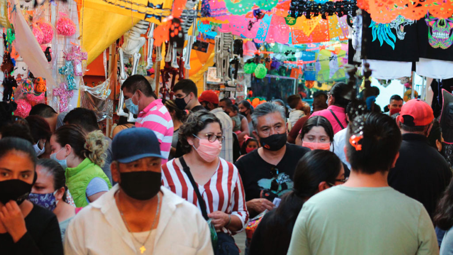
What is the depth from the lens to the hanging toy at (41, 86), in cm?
561.7
